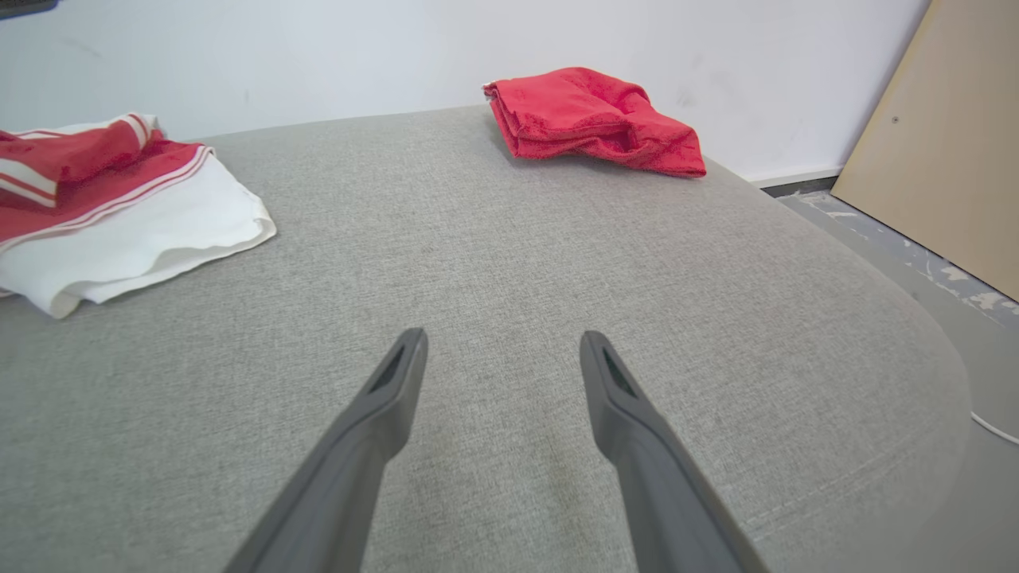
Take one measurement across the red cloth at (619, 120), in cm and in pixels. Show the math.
Physical span ≈ 15.8 cm
Endpoints: (491, 105), (692, 129)
Span in pixels = √((692 - 491)² + (129 - 105)²) = 202 px
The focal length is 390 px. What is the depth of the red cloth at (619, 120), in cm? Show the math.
Distance = focal length · physical span / span in pixels = 390 · 15.8 / 202 = 30.5 cm
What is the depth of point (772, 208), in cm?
27.8
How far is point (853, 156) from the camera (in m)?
1.126
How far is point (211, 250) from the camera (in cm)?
21.0
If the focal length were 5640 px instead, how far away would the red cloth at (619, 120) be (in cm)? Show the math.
Distance = focal length · physical span / span in pixels = 5640 · 15.8 / 202 = 441.1 cm
